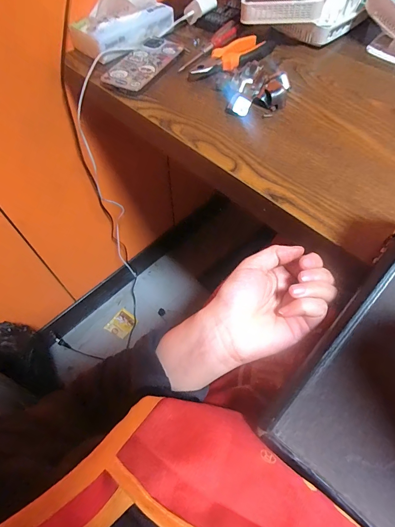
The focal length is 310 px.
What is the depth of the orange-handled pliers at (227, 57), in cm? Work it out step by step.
Edge pixels: (188, 76), (265, 41)
Actual size parallel to the image plane ≈ 12.8 cm
Size in pixels = √((265 - 188)² + (76 - 41)²) = 85 px
Distance from the camera = focal length · actual size / size in pixels = 310 · 12.8 / 85 = 46.7 cm
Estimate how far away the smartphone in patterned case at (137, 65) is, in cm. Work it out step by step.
Edge pixels: (115, 87), (171, 41)
Actual size parallel to the image plane ≈ 11.1 cm
Size in pixels = √((171 - 115)² + (87 - 41)²) = 72 px
Distance from the camera = focal length · actual size / size in pixels = 310 · 11.1 / 72 = 47.8 cm
